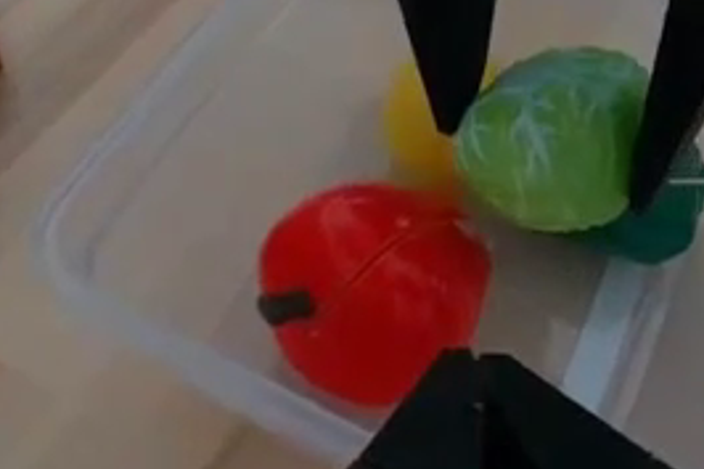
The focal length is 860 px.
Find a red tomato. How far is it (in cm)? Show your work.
Position in the image: (374, 260)
Edge pixels: (287, 355), (457, 211)
Apparent span = √((457 - 287)² + (355 - 211)²) = 223 px
Physical span ≈ 5.7 cm
Depth = focal length × physical span / apparent span = 860 × 5.7 / 223 = 22.0 cm
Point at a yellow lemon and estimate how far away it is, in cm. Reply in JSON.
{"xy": [403, 125], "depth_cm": 26.4}
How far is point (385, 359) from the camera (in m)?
0.212
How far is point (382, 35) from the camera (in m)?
0.324
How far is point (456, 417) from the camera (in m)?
0.085
